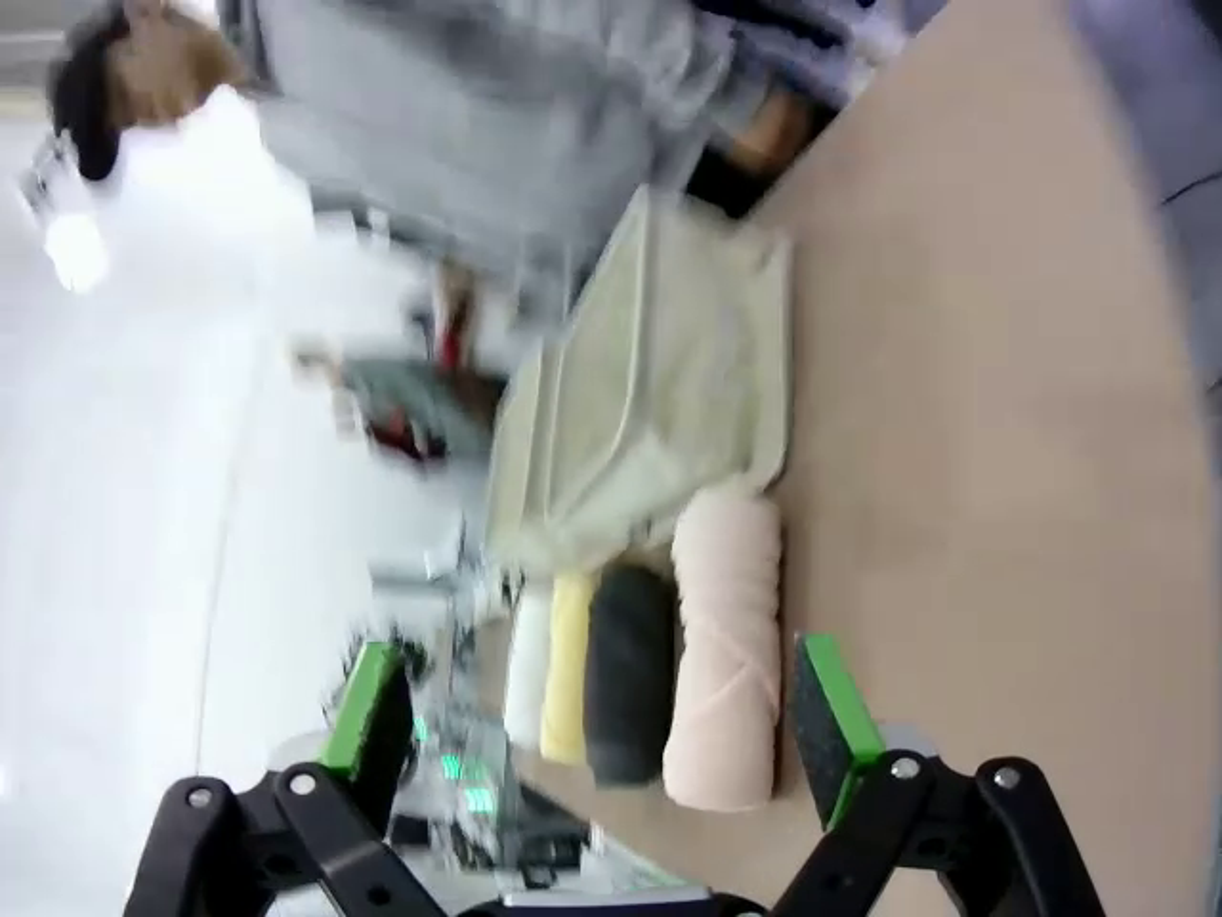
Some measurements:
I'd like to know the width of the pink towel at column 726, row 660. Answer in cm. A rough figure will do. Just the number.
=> 7
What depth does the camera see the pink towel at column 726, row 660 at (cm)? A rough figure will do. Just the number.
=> 44
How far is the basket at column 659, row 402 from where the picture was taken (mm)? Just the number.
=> 481
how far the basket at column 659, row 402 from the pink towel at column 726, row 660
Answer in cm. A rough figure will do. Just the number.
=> 18
